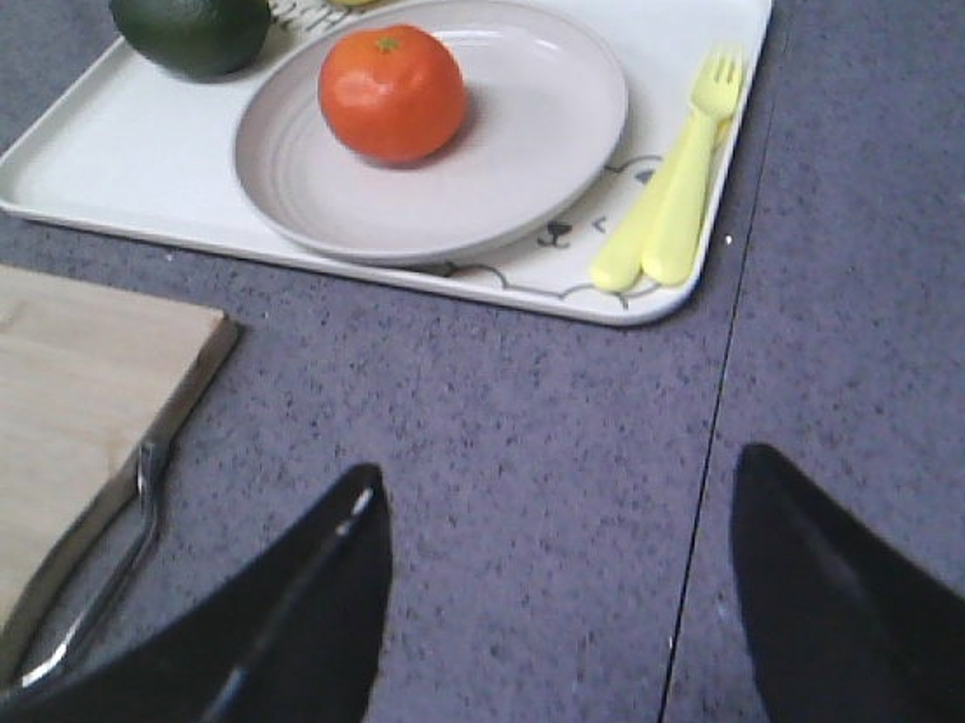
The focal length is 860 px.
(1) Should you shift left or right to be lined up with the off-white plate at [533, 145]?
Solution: left
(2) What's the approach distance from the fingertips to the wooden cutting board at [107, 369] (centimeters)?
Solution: about 22.4 centimeters
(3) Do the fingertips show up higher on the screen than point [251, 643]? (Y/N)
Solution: Y
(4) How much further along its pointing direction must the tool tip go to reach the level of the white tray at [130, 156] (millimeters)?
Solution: about 364 millimeters
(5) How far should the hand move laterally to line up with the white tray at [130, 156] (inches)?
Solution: 9.2 inches to the left
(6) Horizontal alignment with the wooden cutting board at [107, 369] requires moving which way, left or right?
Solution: left
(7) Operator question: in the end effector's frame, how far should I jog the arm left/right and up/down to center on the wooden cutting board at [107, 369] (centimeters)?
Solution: 18.9 centimeters to the left, 8.8 centimeters down
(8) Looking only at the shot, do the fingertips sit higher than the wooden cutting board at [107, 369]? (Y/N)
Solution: N
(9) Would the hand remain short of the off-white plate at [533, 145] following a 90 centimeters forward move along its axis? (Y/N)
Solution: N
